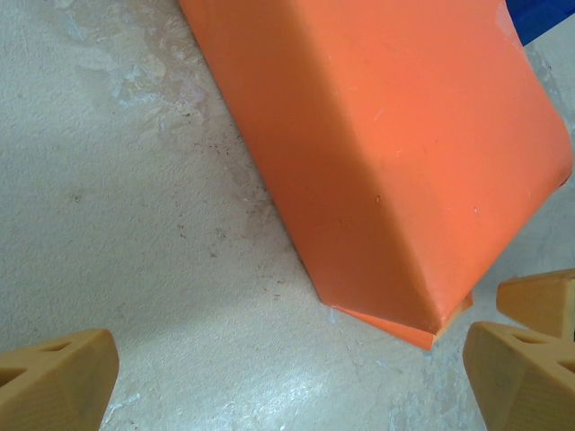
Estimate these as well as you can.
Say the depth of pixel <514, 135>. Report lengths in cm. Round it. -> 17 cm.
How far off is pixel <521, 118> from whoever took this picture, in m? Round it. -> 0.17 m.
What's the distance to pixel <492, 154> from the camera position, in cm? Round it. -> 16 cm.
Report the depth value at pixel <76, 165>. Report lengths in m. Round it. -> 0.14 m.
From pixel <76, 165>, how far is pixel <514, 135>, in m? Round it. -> 0.20 m.
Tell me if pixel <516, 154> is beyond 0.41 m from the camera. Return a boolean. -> False
